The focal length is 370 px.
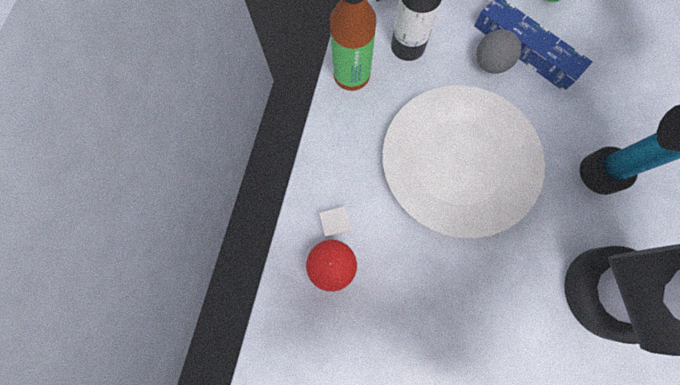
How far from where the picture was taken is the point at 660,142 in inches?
16.89

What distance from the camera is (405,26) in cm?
55.1

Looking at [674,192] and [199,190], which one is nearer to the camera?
[674,192]

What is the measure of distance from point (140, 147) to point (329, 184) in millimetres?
438

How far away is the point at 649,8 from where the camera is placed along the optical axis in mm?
643

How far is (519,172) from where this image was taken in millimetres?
566

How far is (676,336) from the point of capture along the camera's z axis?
38.7 centimetres

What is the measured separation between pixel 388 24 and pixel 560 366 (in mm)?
597

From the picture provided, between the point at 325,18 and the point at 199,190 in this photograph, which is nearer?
the point at 199,190

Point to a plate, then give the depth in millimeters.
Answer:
[463, 161], 578 millimeters

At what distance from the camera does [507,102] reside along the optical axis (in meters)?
0.583

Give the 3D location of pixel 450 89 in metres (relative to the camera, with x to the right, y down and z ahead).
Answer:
(0.178, -0.166, 0.591)

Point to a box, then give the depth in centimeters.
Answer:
[536, 44], 58.9 centimeters

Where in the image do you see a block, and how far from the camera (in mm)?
[335,221], 544 mm

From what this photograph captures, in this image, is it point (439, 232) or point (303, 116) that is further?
point (303, 116)

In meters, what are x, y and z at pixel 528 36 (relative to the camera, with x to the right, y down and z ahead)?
(0.304, -0.252, 0.592)

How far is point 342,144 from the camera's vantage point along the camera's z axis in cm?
59.2

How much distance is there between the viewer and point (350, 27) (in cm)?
47.3

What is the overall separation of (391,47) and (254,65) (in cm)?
75.5

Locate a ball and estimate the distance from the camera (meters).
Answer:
(498, 51), 0.561 meters

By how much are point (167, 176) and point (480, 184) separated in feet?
2.306
